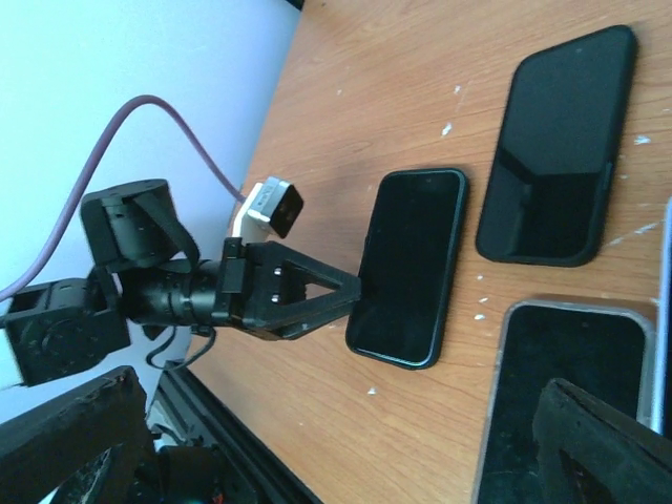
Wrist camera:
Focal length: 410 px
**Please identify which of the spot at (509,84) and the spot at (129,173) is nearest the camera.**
spot at (509,84)

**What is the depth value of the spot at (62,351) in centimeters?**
28.4

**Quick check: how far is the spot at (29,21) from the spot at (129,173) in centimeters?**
23.7

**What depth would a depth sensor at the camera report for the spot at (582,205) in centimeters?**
22.8

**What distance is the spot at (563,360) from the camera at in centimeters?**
21.0

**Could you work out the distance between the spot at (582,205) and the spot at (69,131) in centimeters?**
67.5

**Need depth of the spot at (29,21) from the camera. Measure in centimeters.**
57.3

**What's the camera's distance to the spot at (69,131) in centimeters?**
60.9

